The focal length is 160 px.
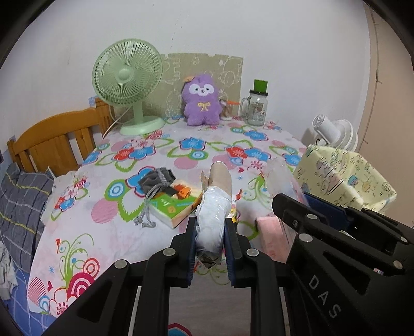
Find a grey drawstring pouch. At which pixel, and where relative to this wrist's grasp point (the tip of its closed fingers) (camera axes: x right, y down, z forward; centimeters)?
[157,181], offset (-8.5, -3.3, 12.3)

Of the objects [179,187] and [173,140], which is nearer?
[179,187]

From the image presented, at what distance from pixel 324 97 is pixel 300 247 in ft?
3.423

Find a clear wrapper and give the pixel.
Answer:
(215, 204)

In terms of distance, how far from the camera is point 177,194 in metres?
0.247

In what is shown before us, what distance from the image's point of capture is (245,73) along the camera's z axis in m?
0.581

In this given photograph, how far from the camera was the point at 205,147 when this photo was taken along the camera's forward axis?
420mm

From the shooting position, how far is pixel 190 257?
76mm

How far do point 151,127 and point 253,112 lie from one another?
38.7 centimetres

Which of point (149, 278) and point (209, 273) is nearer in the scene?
point (149, 278)

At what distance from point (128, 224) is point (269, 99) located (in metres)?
0.776

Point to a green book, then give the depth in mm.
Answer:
(179, 206), 223 mm

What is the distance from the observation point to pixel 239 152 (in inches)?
15.90

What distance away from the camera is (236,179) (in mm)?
316

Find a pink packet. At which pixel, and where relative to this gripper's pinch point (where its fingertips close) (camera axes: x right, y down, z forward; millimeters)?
(269, 235), offset (87, 44, 75)

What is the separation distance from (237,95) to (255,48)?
25.3cm

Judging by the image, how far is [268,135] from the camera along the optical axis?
1.739 ft

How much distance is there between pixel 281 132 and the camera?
1.864 ft

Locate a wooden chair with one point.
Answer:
(54,145)

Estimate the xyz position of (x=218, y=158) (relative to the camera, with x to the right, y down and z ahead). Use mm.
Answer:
(24, -52, 377)

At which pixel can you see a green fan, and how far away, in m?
[129,82], 0.346 m

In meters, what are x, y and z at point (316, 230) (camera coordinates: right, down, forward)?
(0.055, 0.025, 0.065)
